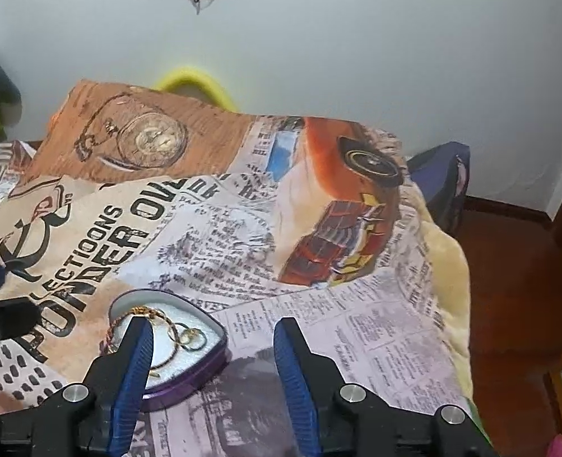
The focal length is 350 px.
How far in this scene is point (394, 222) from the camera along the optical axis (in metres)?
0.483

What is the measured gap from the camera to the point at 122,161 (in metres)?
0.540

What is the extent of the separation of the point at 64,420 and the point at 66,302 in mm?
253

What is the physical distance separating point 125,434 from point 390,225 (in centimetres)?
45.6

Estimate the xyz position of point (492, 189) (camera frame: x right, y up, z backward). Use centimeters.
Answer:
(116.7, 21.6, -161.8)

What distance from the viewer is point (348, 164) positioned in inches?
25.40

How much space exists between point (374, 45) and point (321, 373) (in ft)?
4.687

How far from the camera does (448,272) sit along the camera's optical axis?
454 millimetres

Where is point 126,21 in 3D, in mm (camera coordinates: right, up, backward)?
(-583, 868, -1136)

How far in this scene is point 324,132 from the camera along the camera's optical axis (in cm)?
71.4

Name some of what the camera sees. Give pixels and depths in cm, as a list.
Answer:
- tin [190,379]: 22.5 cm

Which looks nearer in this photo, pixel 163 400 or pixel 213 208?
pixel 163 400

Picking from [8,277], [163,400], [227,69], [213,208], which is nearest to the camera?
[163,400]

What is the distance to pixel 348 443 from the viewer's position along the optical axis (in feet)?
0.213

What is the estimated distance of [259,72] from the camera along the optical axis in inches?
51.46

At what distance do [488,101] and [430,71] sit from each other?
348mm

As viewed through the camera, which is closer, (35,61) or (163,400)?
(163,400)

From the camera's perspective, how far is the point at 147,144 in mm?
578
